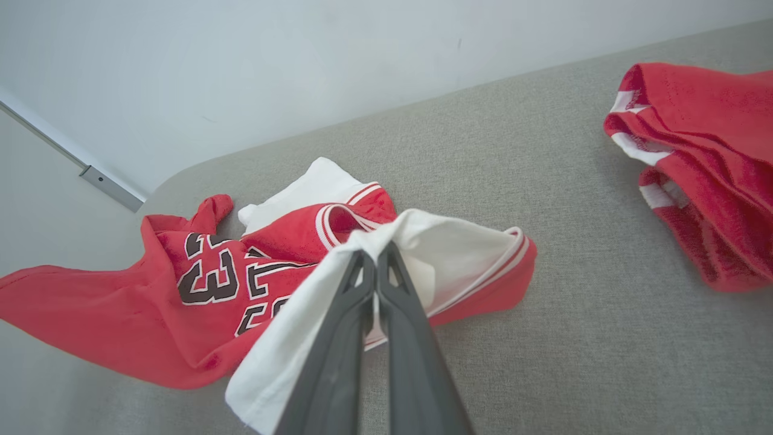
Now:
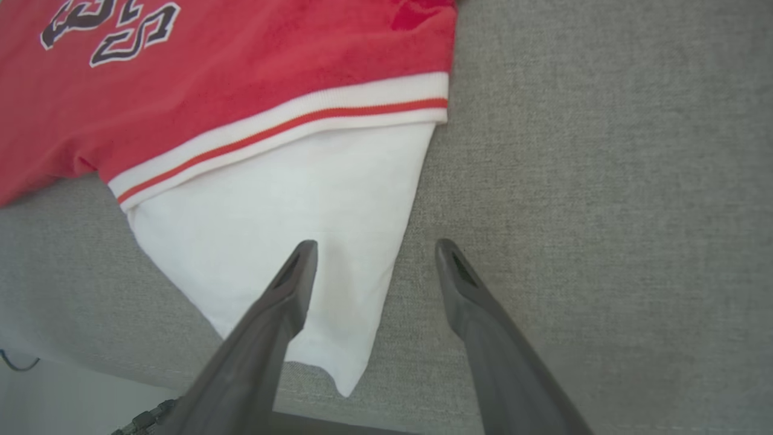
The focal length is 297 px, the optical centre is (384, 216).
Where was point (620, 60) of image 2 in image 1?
[648, 418]
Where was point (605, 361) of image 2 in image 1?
out of view
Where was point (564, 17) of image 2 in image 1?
[603, 374]
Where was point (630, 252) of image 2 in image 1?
out of view
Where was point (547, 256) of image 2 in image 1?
out of view
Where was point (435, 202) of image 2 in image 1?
out of view
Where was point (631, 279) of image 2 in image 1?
out of view
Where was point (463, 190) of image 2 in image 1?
out of view
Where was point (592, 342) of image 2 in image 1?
out of view
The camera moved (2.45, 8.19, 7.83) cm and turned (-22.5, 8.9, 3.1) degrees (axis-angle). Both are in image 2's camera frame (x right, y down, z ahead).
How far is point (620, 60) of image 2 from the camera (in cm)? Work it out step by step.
Match in image 1: (648, 418)
Lens distortion: too large to triangulate
Estimated depth ≈ 9.7 cm
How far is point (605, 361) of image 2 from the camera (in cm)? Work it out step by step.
Match in image 1: out of view, so can't triangulate
Estimated depth ≈ 9.8 cm
